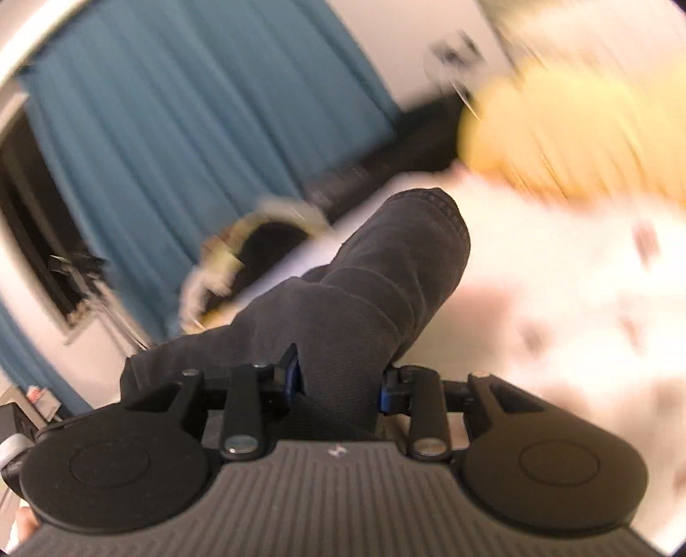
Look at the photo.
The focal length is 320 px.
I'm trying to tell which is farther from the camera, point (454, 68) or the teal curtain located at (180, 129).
teal curtain located at (180, 129)
